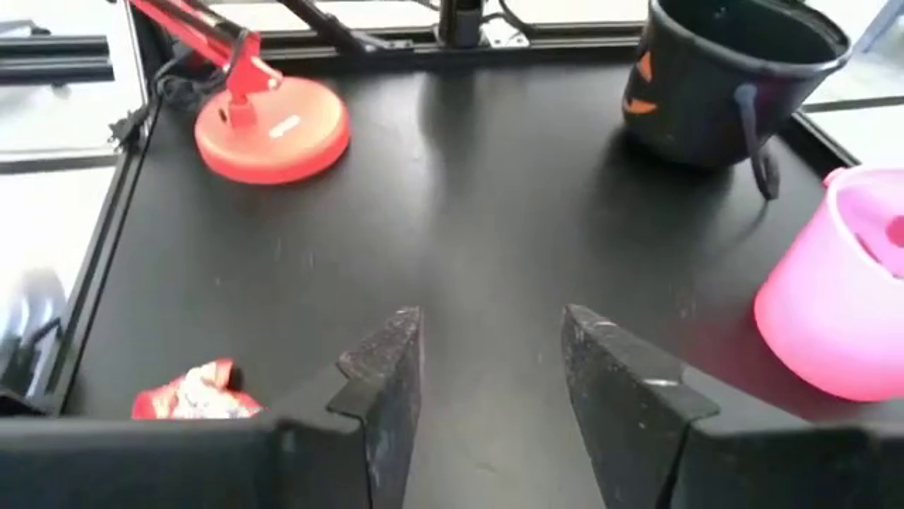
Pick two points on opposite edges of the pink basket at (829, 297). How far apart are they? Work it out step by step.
True size ≈ 15.6 cm
Endpoints: (829, 177), (829, 392)
Apparent size = 392 - 177 = 215 px
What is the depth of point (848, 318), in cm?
29.1
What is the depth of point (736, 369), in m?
0.344
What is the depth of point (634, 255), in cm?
40.9
